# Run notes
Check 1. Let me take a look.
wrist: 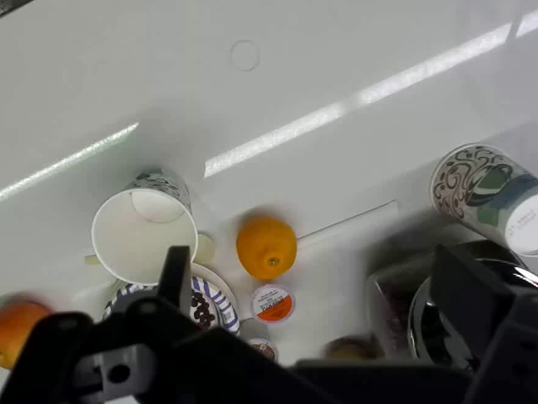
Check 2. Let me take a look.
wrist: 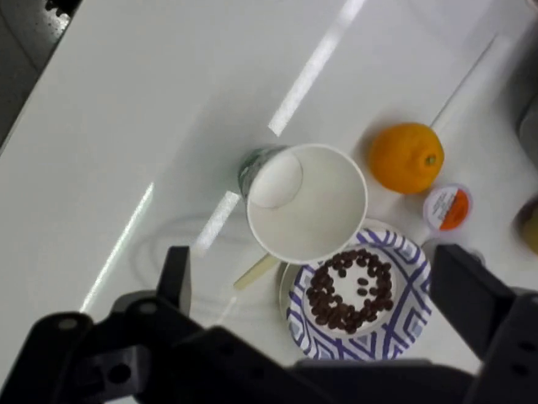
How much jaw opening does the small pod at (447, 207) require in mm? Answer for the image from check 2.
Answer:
Maybe 47 mm.
